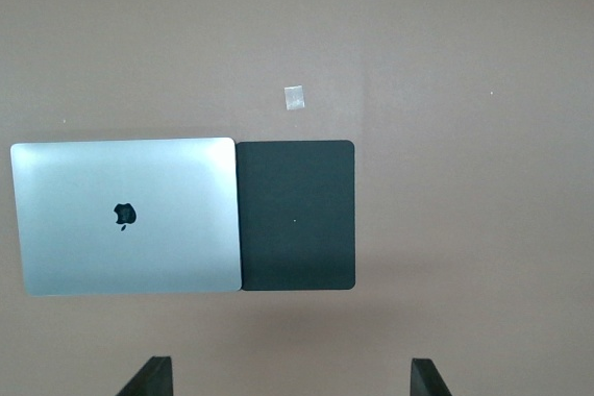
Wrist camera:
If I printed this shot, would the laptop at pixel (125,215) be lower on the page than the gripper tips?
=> no
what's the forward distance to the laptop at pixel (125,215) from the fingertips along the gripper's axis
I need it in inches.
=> 14.5
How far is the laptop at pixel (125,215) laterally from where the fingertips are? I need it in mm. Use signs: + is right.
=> -244
